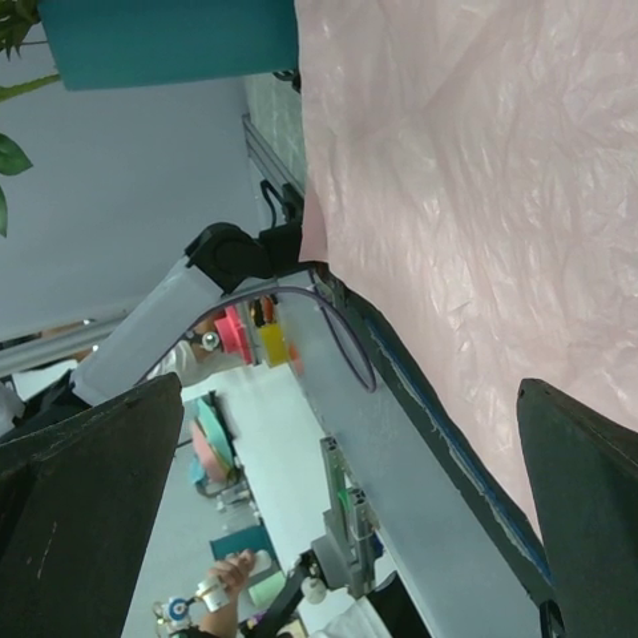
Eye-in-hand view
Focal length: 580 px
**Question:** Is the gripper going to be short of the teal vase even after moving 90 cm in the direction it points? Write 1 for yes and 0 for no.
**Answer:** 0

**Question:** For alignment with the teal vase, what lateral step should the arm take (centimeters)?
**Answer:** left: 18.8

